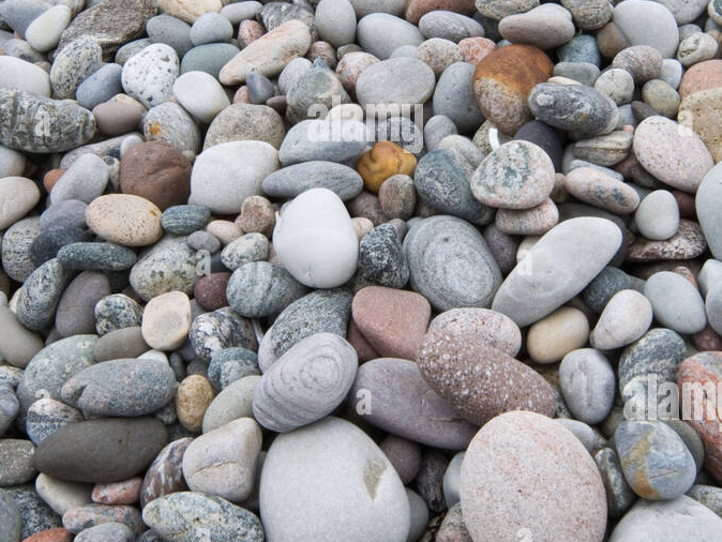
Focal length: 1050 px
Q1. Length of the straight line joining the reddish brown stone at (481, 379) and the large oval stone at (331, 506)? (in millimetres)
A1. 161

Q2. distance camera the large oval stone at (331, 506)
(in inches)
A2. 33.5

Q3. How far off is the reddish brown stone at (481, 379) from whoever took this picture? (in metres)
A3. 0.883

